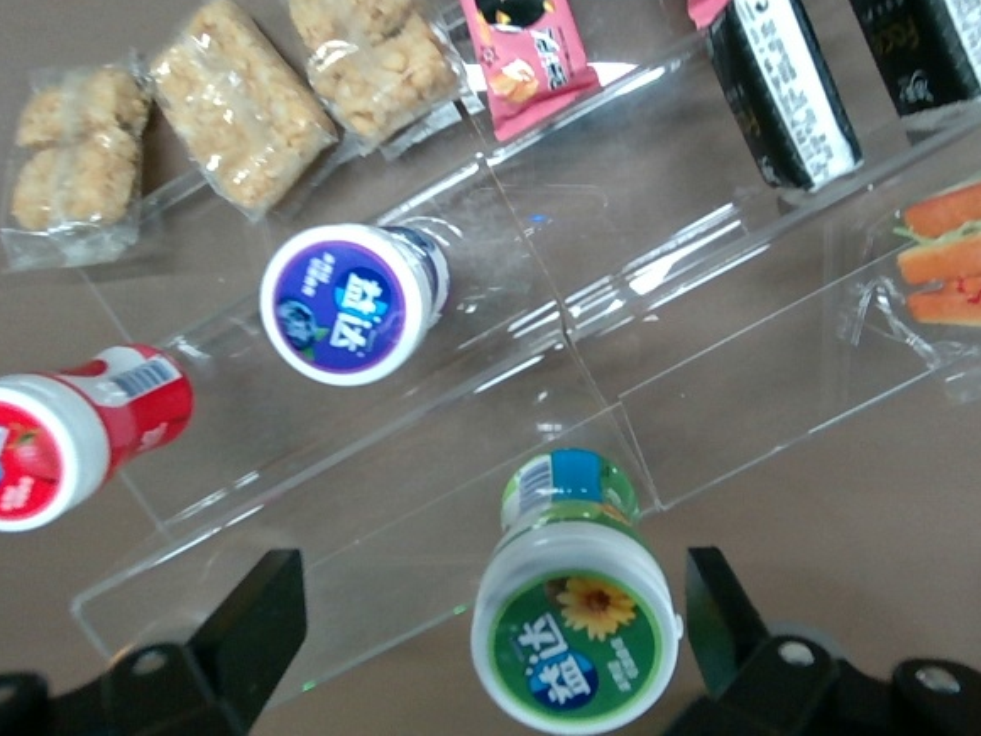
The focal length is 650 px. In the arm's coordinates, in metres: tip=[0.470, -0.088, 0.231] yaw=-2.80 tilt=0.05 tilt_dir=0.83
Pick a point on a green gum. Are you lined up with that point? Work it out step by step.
Green gum: at (575, 615)
Going straight down, the gripper lands at: (544, 359)
Gap right in the image ~ 0.017 m
Gap up in the image ~ -0.021 m
Image right, in the arm's axes = (cos(yaw), sin(yaw)) = (cos(-2.80), sin(-2.80)) = (-0.942, -0.335)
Image up, in the arm's axes = (-sin(yaw), cos(yaw)) = (0.335, -0.942)
Move = gap right * image right + gap up * image up = 0.017 * (-0.942, -0.335) + (-0.021) * (0.335, -0.942) = (-0.023, 0.014) m
New position = tip + move = (0.470, -0.088) + (-0.023, 0.014) = (0.447, -0.074) m
Length of the move = sqrt((-0.023)**2 + 0.014**2) = 0.027 m
Lined up (within 0.02 m)? 0.027 >= 0.02, so no
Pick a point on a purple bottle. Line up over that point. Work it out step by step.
Purple bottle: at (352, 303)
Going straight down, the gripper lands at: (544, 359)
Gap right in the image ~ -0.056 m
Gap up in the image ~ 0.054 m
Image right, in the arm's axes = (cos(yaw), sin(yaw)) = (cos(-2.80), sin(-2.80)) = (-0.942, -0.335)
Image up, in the arm's axes = (-sin(yaw), cos(yaw)) = (0.335, -0.942)
Move = gap right * image right + gap up * image up = -0.056 * (-0.942, -0.335) + 0.054 * (0.335, -0.942) = (0.071, -0.032) m
New position = tip + move = (0.470, -0.088) + (0.071, -0.032) = (0.541, -0.120) m
Length of the move = sqrt(0.071**2 + (-0.032)**2) = 0.078 m
Lined up to begin with (within 0.02 m)? 0.078 >= 0.02, so no
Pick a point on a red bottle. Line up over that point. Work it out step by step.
Red bottle: at (70, 433)
Going straight down, the gripper lands at: (544, 359)
Gap right in the image ~ -0.161 m
Gap up in the image ~ 0.010 m, ignoring height (the point only appears below the landing spot because of the viewpoint)
Image right, in the arm's axes = (cos(yaw), sin(yaw)) = (cos(-2.80), sin(-2.80)) = (-0.942, -0.335)
Image up, in the arm's axes = (-sin(yaw), cos(yaw)) = (0.335, -0.942)
Move = gap right * image right + gap up * image up = -0.161 * (-0.942, -0.335) + 0.010 * (0.335, -0.942) = (0.155, 0.045) m
New position = tip + move = (0.470, -0.088) + (0.155, 0.045) = (0.625, -0.043) m
Length of the move = sqrt(0.155**2 + 0.045**2) = 0.161 m
Lined up to begin with (within 0.02 m)? 0.161 >= 0.02, so no
